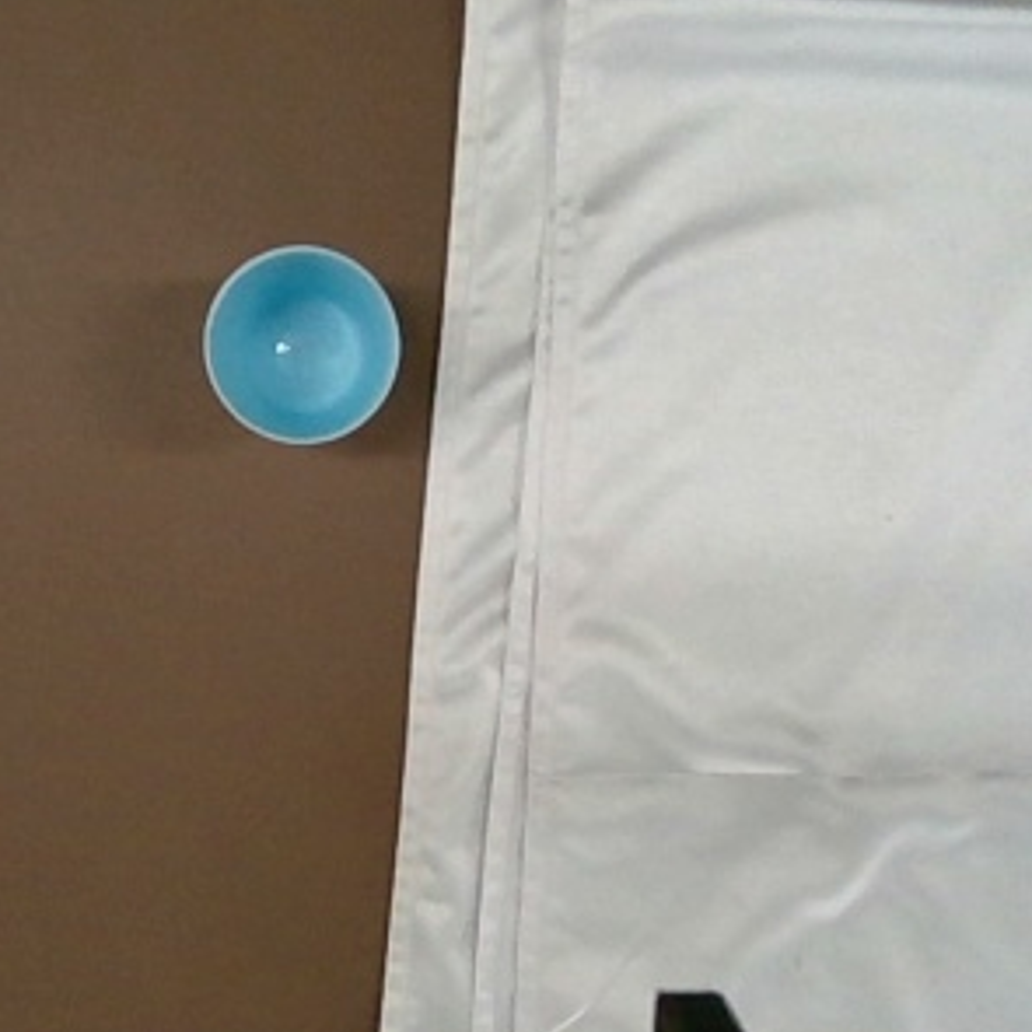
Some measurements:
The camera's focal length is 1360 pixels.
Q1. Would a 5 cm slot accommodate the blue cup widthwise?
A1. No

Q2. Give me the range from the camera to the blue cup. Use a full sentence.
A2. The distance between the camera and the blue cup comes out to 60.8 cm.

